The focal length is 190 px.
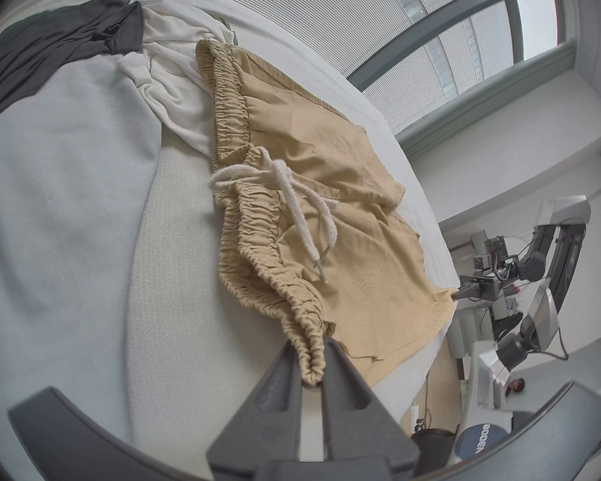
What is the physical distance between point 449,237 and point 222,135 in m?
2.710

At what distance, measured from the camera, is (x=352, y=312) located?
0.177 metres

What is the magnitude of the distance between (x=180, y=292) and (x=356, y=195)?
0.739 feet

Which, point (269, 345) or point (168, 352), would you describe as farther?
point (269, 345)

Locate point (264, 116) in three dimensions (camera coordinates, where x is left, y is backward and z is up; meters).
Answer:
(0.032, -0.147, 0.109)

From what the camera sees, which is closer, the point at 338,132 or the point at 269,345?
the point at 269,345

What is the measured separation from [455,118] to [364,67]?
1.044 m

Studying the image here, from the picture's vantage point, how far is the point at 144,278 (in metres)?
0.086

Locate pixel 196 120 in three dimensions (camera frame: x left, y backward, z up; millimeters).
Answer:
(88, -131, 100)

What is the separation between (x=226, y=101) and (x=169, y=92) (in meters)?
0.049

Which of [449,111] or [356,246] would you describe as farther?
[449,111]

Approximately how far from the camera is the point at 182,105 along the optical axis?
118mm

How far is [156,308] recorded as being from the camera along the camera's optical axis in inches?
3.36

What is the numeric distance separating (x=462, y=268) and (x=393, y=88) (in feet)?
7.287

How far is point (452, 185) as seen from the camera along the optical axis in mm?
1537

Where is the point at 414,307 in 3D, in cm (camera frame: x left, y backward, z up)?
(-18.7, -27.1, -11.0)

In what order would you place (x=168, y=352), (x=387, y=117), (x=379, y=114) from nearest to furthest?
1. (x=168, y=352)
2. (x=379, y=114)
3. (x=387, y=117)

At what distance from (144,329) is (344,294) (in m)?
0.160

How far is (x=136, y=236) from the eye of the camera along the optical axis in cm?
8.7

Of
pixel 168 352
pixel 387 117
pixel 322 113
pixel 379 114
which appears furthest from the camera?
pixel 387 117

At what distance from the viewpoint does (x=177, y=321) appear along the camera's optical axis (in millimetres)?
90

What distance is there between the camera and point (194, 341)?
91 mm

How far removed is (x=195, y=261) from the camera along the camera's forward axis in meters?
0.110
